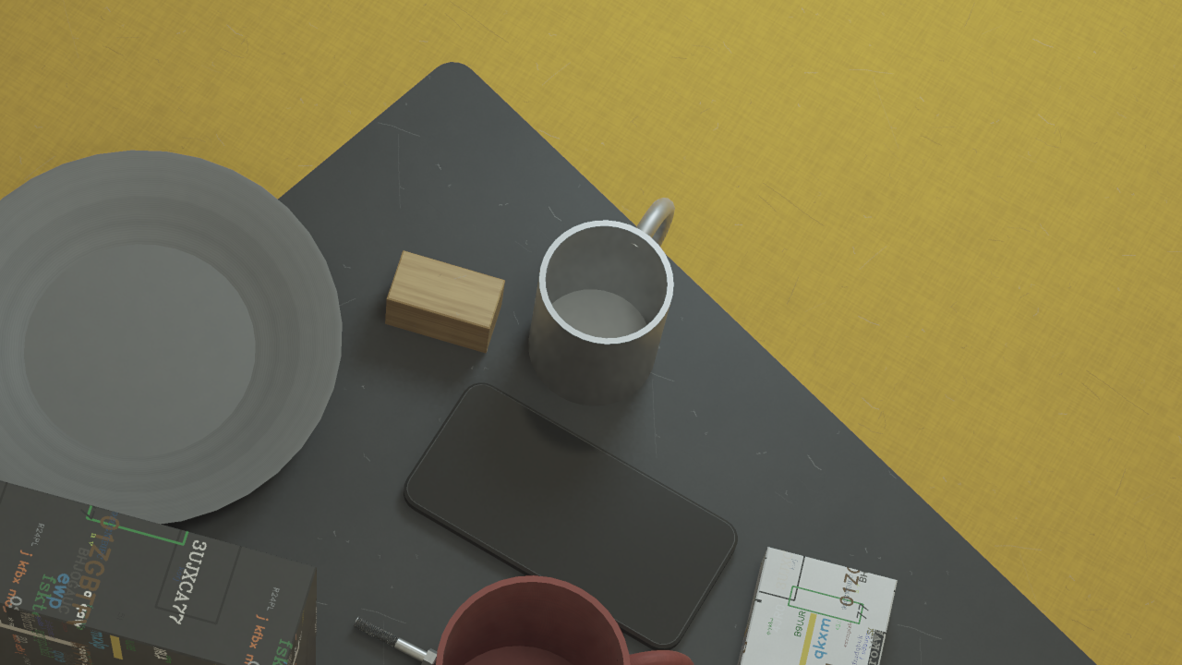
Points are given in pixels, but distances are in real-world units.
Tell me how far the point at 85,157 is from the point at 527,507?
30.2cm

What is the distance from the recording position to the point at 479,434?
1630 millimetres

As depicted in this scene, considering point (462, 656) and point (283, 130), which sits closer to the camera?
point (462, 656)

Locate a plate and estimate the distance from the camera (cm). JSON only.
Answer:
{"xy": [158, 334], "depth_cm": 164.1}

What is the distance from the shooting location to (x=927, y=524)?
64.59 inches

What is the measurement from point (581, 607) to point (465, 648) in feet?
0.257

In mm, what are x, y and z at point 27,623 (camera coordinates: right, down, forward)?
(-249, 129, 1414)

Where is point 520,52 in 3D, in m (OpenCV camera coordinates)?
(-0.038, -0.151, 1.726)

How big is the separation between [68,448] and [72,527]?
0.202 meters

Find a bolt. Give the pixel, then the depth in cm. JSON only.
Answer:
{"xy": [397, 642], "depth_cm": 158.5}

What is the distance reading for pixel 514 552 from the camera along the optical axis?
1608 mm

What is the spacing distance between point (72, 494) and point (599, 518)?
26.4 centimetres

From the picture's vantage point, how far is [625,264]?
163.4 cm

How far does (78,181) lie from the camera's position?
1.653 meters

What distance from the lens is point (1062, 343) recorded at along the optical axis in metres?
1.686

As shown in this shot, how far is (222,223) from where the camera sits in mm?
1659

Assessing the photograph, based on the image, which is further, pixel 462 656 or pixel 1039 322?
pixel 1039 322

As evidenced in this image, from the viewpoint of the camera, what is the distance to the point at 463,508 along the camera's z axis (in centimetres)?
161.4
